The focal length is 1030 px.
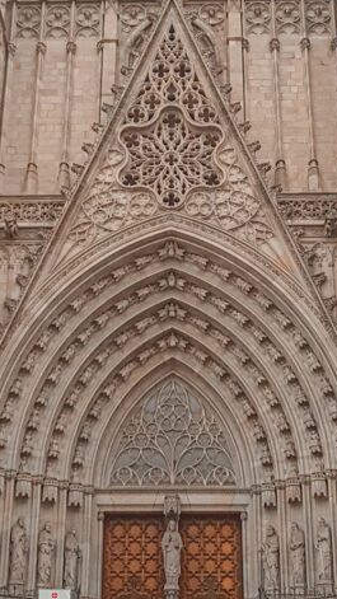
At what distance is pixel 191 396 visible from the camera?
23.5m

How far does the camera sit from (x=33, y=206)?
77.0 feet

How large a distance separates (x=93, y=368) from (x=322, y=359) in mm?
4996

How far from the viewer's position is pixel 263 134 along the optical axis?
81.1 ft

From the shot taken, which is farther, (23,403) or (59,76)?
(59,76)

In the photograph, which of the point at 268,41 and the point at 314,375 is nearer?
the point at 314,375

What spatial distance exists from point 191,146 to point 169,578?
374 inches

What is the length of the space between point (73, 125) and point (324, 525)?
1105cm

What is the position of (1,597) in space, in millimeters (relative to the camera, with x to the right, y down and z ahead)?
(-3180, 5647, 20361)

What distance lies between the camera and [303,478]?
21393 mm

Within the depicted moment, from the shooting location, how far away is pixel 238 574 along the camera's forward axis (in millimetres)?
22176

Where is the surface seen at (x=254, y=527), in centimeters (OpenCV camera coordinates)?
(181, 472, 2202)

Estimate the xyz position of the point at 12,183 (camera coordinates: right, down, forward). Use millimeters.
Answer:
(-3748, -2772, 24489)

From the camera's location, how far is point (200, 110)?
79.2 ft

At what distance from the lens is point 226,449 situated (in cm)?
2295

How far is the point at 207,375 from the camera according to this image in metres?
23.2

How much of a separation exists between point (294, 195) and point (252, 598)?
8.60 m

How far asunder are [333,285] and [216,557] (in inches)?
247

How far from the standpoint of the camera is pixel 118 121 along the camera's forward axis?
78.7 feet

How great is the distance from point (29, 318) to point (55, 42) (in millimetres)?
8245
